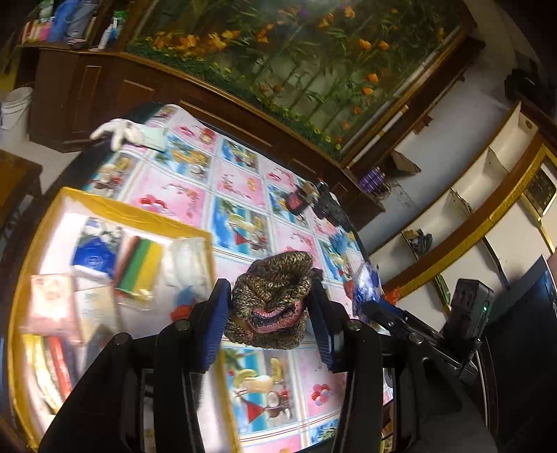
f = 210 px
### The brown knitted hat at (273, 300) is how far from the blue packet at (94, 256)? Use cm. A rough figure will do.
21 centimeters

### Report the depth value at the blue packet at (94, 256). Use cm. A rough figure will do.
18 centimeters

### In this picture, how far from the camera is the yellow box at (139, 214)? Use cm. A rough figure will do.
25 centimeters

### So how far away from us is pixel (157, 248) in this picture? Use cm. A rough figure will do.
25 centimeters

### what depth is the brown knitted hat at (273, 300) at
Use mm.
104 millimeters

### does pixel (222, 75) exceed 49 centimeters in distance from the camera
yes

